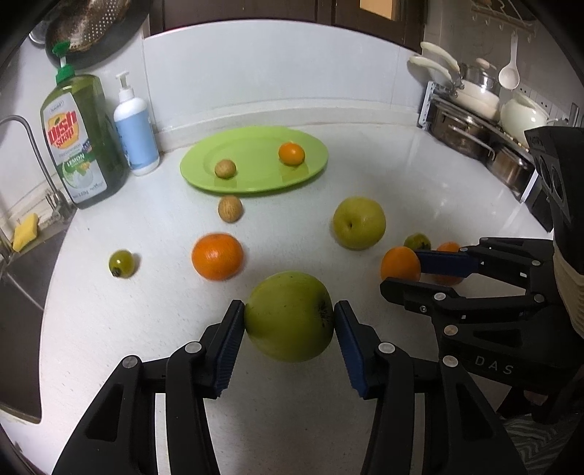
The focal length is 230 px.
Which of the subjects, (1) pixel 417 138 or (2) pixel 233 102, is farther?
(1) pixel 417 138

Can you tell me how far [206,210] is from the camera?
0.247 meters

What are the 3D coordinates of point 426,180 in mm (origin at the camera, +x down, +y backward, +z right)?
(-115, -317, 234)

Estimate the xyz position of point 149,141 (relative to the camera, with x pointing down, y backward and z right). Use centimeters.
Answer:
(-17.5, -28.4, -23.0)

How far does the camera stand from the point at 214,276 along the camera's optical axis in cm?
16.7

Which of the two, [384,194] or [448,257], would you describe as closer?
[448,257]

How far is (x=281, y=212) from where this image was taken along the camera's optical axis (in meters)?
0.245

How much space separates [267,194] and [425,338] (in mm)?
228

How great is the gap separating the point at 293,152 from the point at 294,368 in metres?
0.260

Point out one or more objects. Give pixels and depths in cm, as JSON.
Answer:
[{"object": "rack", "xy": [427, 105], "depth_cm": 47.8}, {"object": "small brown fruit", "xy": [225, 169], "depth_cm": 26.7}, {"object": "green apple", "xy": [289, 314], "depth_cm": 9.5}, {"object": "small orange fruit", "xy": [291, 154], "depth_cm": 28.7}, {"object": "green plate", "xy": [256, 182], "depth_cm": 26.7}]

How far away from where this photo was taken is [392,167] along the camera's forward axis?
1.100 ft

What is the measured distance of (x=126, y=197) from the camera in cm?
27.4

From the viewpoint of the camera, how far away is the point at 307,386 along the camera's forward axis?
130mm

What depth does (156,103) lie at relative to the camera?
0.302m

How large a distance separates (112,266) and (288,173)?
0.772 feet

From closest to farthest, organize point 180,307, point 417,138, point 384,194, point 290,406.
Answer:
point 290,406 < point 180,307 < point 384,194 < point 417,138

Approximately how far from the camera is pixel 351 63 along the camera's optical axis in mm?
373

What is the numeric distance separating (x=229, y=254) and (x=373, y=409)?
0.155 metres
